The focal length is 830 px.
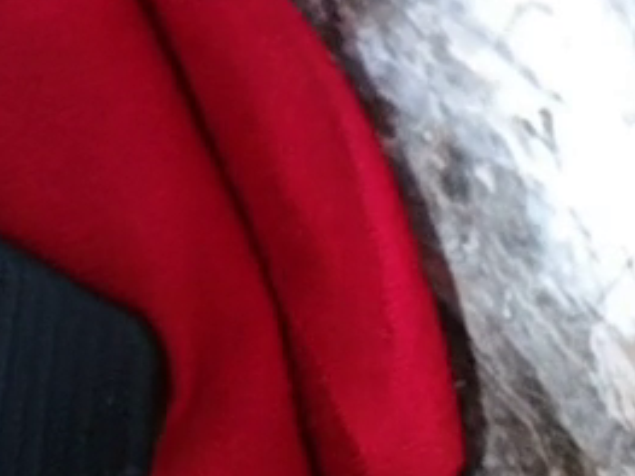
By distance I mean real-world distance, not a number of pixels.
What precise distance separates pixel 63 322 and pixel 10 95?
2.1cm

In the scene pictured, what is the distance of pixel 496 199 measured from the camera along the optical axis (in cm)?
6.4

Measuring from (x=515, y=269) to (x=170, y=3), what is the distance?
0.039m

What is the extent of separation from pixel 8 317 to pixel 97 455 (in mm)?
14

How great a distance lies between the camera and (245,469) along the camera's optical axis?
0.238 ft

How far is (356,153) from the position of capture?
7.0 centimetres

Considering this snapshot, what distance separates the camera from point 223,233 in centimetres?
7.5

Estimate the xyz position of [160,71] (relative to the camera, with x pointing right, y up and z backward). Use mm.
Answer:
(-14, 15, -74)

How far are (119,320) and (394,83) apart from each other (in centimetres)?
3.0

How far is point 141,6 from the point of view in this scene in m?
0.076

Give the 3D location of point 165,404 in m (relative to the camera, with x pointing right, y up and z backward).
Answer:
(-0.013, -0.014, -0.070)

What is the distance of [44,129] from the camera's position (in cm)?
7.0

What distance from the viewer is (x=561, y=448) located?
0.066 meters

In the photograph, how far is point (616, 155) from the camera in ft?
0.185

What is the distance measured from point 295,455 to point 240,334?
0.042 ft

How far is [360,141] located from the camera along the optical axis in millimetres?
70

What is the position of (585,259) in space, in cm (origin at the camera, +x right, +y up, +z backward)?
(2.0, -0.1, -6.0)
